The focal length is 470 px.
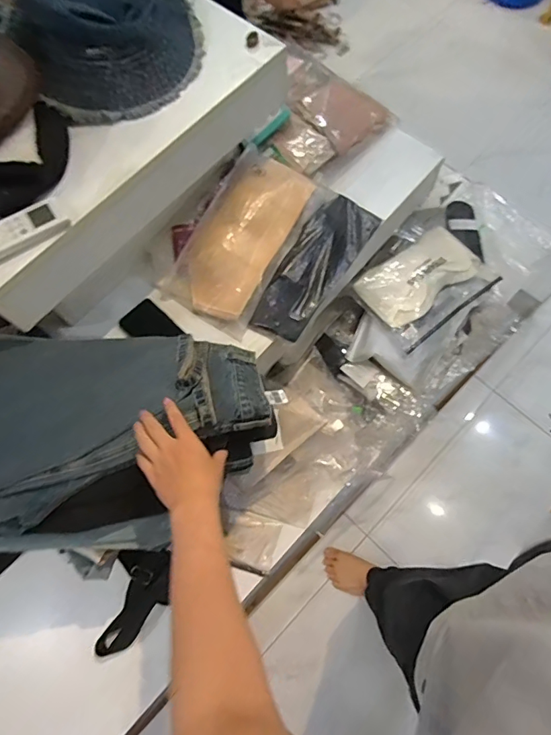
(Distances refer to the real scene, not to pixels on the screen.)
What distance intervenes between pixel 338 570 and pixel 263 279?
2.755ft

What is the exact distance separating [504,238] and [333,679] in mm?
1275

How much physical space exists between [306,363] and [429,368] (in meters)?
0.28

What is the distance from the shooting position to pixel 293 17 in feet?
6.21

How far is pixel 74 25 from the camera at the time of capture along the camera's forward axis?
25.36 inches

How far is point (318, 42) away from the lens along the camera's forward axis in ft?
6.40

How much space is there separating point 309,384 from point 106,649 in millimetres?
686

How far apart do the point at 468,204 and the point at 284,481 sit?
3.021 feet

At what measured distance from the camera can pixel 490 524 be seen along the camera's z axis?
1338 mm

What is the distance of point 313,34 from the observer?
1.87 m

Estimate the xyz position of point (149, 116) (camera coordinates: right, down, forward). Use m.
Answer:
(-0.185, -0.373, 0.724)

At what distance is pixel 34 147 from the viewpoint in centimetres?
65.4

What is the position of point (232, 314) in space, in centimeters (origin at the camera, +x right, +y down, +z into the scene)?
(-8.0, -10.1, 91.3)

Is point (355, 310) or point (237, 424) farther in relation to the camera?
point (355, 310)

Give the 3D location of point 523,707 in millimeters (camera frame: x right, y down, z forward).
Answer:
(110, 150, 201)

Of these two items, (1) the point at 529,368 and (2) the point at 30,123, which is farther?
(1) the point at 529,368

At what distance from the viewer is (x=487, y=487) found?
54.33 inches

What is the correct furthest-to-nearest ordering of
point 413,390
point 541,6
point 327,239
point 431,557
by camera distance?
point 541,6
point 431,557
point 413,390
point 327,239

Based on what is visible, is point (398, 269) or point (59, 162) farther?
point (398, 269)

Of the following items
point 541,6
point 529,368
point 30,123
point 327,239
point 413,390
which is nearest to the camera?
point 30,123

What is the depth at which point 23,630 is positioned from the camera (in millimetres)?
1055

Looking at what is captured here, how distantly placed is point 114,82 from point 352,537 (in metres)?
1.16

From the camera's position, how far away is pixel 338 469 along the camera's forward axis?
3.489 feet
